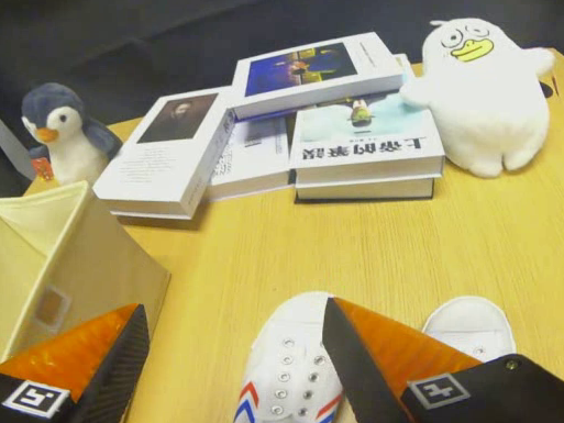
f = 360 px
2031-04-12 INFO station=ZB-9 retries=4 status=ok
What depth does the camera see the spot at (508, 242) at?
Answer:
About 0.320 m
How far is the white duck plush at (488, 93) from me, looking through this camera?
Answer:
About 0.318 m
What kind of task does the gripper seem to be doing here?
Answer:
Handling or sorting tabletop items
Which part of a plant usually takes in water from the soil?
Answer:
The roots usually take in water from the soil.
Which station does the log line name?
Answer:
ZB-9
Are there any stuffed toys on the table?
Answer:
Yes, there are stuffed toys on the table.
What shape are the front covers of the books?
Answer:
Rectangular
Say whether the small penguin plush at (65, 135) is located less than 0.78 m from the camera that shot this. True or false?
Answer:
True
